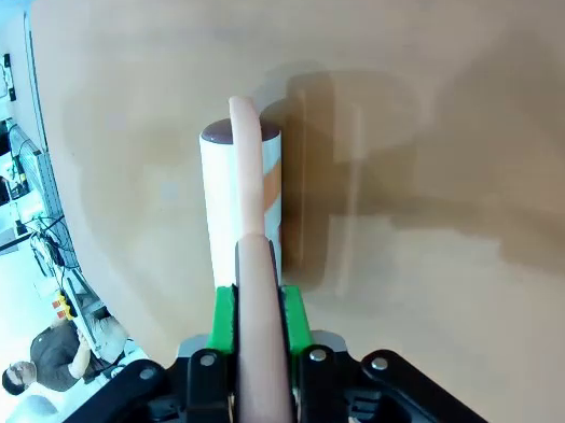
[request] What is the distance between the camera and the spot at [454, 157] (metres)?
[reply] 0.147 meters
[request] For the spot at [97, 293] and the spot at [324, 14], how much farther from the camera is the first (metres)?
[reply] 0.548 meters
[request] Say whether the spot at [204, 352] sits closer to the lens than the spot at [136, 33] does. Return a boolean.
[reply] true
